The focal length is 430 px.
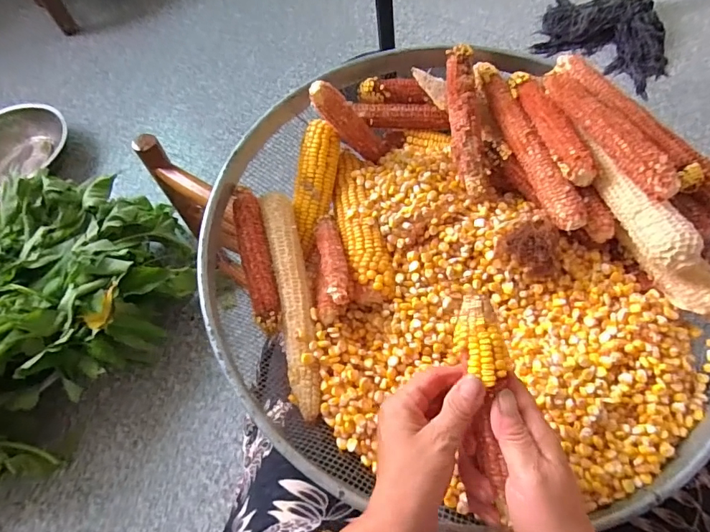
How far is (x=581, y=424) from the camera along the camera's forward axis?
36.1 centimetres

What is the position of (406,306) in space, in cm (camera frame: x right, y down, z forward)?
(5.1, 4.0, 43.4)

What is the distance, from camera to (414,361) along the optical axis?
415 millimetres

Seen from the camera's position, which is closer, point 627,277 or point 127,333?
point 627,277

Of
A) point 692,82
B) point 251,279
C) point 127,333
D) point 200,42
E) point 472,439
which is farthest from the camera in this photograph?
point 200,42

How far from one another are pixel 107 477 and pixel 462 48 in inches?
33.43

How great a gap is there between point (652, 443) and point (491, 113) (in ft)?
1.167

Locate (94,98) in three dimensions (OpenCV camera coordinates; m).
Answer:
(-0.688, -0.442, 1.145)

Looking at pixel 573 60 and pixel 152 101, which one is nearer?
pixel 573 60

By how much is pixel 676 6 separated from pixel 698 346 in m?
1.208

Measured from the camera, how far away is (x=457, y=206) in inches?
18.44

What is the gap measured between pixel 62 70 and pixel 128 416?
99.4 cm

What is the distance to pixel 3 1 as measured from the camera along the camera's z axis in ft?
4.358

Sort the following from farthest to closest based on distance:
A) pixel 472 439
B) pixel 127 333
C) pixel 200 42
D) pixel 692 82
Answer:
pixel 200 42
pixel 692 82
pixel 127 333
pixel 472 439

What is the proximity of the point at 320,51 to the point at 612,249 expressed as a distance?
994 mm

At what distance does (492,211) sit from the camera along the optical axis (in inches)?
18.18

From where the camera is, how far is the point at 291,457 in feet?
1.103

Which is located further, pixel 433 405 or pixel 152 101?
pixel 152 101

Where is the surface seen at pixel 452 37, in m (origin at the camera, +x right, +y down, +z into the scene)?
(0.266, -0.626, 1.188)

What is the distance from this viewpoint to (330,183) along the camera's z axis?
48.7 centimetres

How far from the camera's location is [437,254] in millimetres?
456

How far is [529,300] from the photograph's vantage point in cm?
43.8

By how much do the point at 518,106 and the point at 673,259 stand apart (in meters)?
0.215
